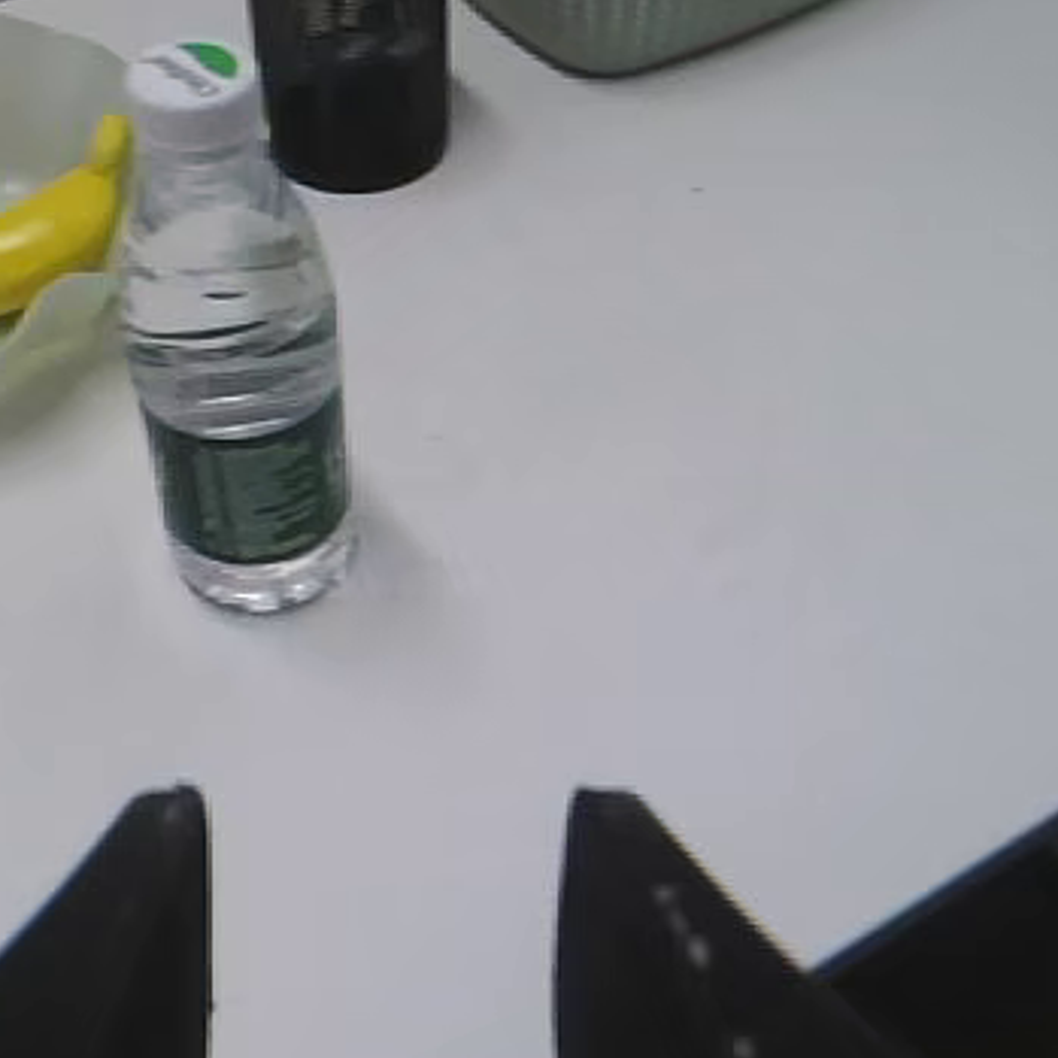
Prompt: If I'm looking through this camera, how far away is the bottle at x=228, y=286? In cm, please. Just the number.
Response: 37.1

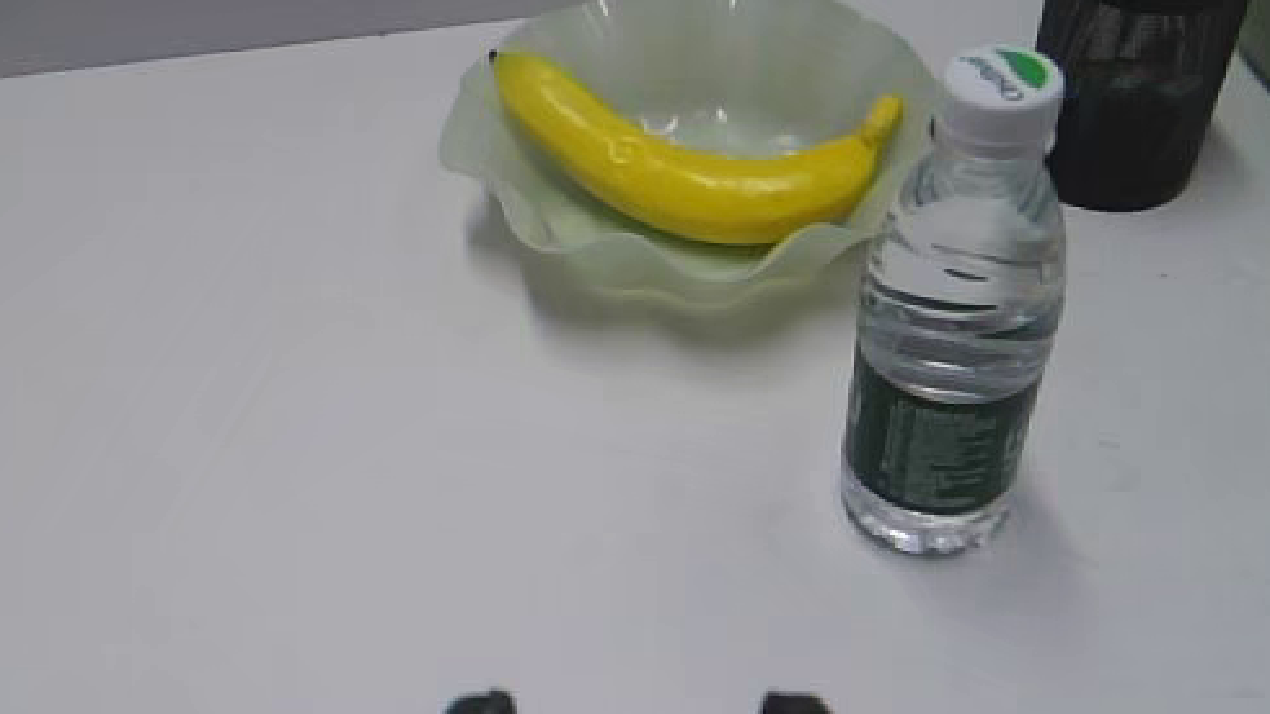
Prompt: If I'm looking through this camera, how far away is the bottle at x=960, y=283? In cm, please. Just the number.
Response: 36.0

